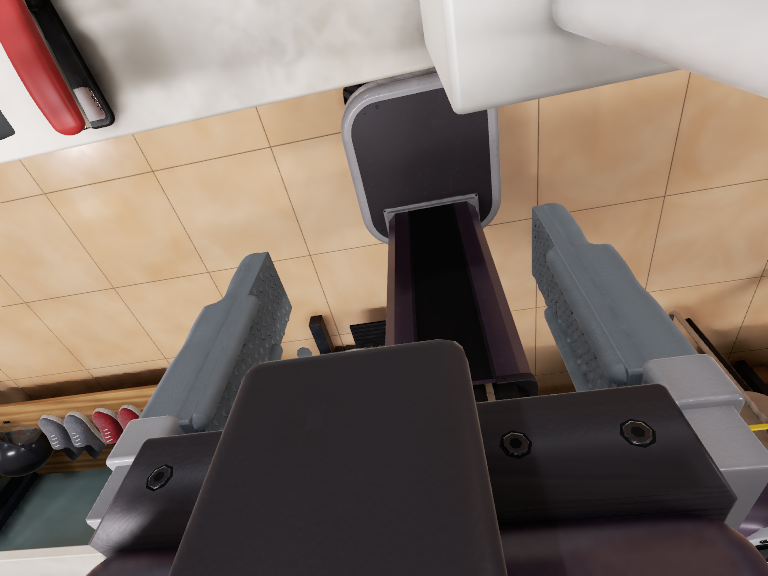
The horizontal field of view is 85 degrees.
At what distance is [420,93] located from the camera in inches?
39.85

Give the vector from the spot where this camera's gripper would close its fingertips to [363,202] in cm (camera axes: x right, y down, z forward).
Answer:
(-6.4, -23.2, 103.0)

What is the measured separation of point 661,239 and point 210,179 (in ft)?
5.26

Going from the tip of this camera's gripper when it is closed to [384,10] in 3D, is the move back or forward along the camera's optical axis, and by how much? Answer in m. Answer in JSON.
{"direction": "forward", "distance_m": 0.251}

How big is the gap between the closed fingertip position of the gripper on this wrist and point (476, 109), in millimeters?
110

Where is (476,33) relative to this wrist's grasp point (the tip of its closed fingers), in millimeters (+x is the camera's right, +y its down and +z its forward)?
(37, -109, 38)

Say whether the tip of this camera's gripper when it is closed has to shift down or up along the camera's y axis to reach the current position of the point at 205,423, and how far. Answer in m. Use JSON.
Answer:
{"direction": "down", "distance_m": 0.042}

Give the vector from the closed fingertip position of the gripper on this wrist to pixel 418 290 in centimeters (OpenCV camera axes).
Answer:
(6.6, 1.5, 72.0)

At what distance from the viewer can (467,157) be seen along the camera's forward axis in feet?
3.62

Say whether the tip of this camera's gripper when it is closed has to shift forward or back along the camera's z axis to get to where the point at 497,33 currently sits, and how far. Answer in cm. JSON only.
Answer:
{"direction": "forward", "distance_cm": 3.8}

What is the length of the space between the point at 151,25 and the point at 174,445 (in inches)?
19.29

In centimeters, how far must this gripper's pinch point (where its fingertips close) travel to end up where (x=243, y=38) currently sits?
39.1

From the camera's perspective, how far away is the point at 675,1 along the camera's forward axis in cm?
10.6

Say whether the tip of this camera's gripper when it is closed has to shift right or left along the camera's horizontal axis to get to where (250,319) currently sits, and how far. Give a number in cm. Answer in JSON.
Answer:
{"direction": "left", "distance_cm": 4.7}

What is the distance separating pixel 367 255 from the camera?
1584 millimetres

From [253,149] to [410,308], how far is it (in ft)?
2.79

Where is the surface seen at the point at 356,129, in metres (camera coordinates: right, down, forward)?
(-0.070, -0.403, 1.067)

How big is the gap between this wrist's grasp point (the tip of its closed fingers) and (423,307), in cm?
67.9

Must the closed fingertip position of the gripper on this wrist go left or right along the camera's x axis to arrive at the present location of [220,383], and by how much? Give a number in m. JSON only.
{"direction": "left", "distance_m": 0.048}

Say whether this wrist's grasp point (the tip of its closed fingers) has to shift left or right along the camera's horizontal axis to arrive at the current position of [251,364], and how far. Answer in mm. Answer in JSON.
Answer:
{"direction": "left", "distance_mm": 48}
